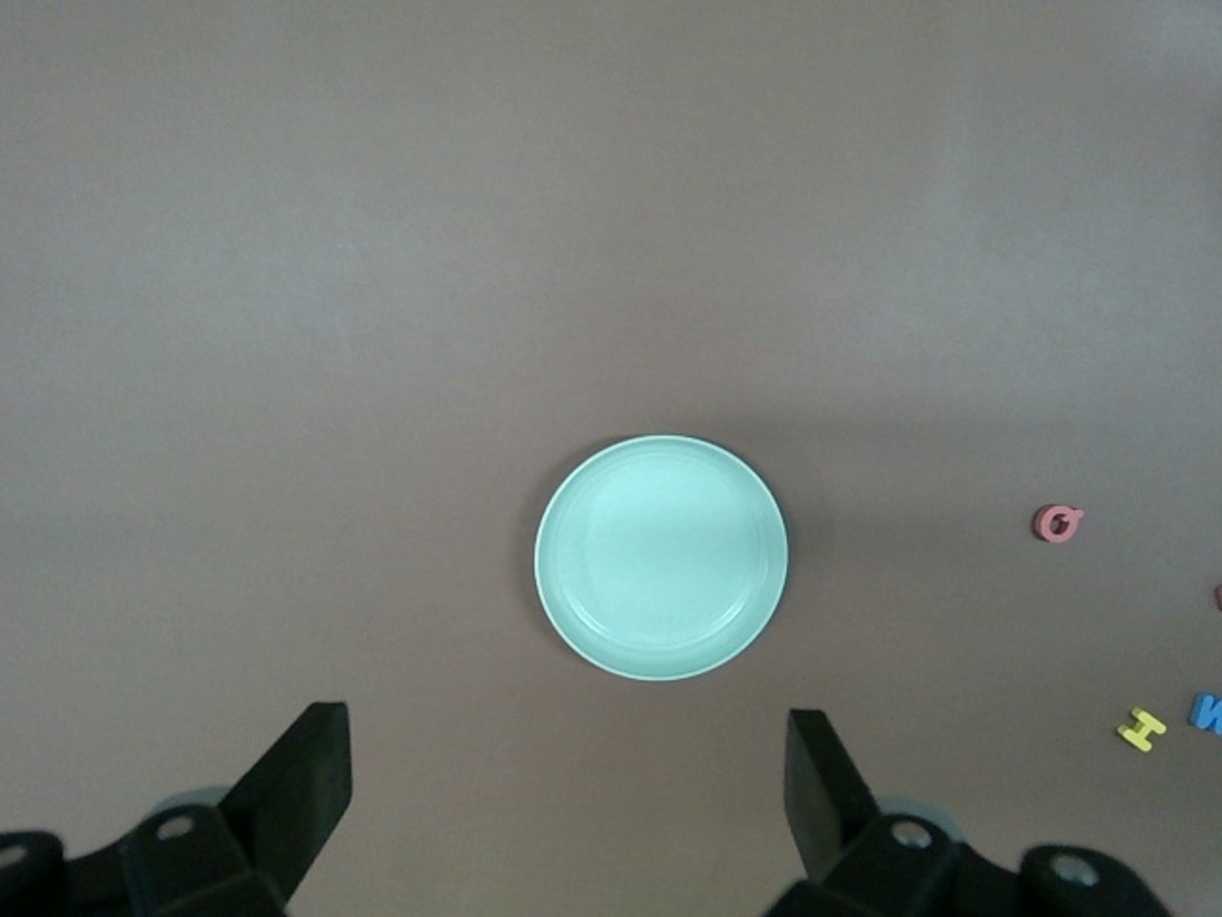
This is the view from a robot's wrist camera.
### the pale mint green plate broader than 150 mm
yes

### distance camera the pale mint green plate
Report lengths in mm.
602 mm

